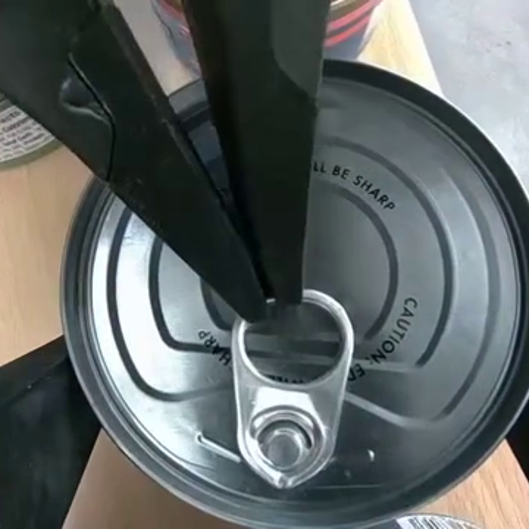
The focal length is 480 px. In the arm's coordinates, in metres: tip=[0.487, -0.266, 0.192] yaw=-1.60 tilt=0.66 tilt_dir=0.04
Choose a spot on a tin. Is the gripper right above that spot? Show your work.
Tin: pixel (428, 259)
Where the gripper would land: (309, 346)
Offset right in the image ~ 0.021 m
Offset up in the image ~ 0.012 m
Image right, in the arm's axes = (cos(yaw), sin(yaw)) = (cos(-1.60), sin(-1.60)) = (-0.029, -1.000)
Image up, in the arm's axes = (-sin(yaw), cos(yaw)) = (1.000, -0.029)
Move = offset right * image right + offset up * image up = 0.021 * (-0.029, -1.000) + 0.012 * (1.000, -0.029) = (0.011, -0.021) m
Goal = tip + move = (0.487, -0.266) + (0.011, -0.021) = (0.498, -0.287) m
Distance to move = sqrt(0.011**2 + (-0.021)**2) = 0.024 m
Lined up (within 0.02 m)? 0.024 >= 0.02, so no
